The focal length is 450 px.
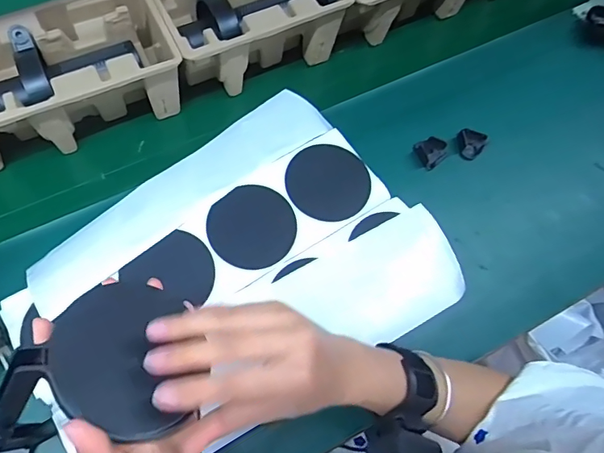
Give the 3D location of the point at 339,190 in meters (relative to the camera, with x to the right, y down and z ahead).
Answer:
(0.039, -0.040, 0.504)

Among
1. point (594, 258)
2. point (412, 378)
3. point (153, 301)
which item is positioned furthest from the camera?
point (594, 258)

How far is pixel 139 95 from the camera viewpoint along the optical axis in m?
0.543

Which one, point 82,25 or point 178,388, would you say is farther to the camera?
point 82,25

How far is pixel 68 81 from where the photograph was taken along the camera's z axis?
452 mm

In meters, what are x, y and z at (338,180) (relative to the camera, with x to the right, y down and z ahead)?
(0.039, -0.051, 0.507)

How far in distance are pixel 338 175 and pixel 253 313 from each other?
26.1 centimetres

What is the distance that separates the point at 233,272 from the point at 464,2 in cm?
55.4

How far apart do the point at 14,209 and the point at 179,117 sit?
9.59 inches

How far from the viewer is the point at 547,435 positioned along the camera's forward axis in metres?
0.317

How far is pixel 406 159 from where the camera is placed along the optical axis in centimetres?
59.9

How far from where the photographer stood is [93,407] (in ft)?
0.805

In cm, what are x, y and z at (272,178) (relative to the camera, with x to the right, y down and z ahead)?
(-3.5, -5.4, 50.2)

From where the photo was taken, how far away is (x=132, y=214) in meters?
0.488

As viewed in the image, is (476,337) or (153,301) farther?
(476,337)

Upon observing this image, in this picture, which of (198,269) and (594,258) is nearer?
(198,269)

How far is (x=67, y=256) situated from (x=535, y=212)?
55.6cm

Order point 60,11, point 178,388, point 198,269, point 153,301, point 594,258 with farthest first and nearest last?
point 594,258 > point 60,11 > point 198,269 > point 153,301 > point 178,388

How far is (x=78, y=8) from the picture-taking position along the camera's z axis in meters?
0.504

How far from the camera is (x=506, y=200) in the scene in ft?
1.923

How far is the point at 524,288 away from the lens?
53.9 cm

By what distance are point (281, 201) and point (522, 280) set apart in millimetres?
290

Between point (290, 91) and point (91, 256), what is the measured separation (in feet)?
1.113
